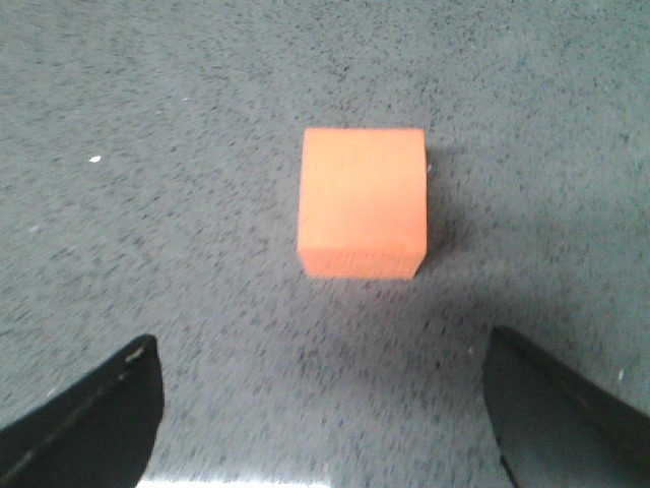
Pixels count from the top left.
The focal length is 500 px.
Out of the point at (x=328, y=172) and the point at (x=435, y=18), the one further from the camera is the point at (x=435, y=18).
Straight-line distance, the point at (x=566, y=75) to the point at (x=328, y=172): 18.5 cm.
Between the point at (x=588, y=183) and the point at (x=435, y=18), the distance is 14.8 cm.
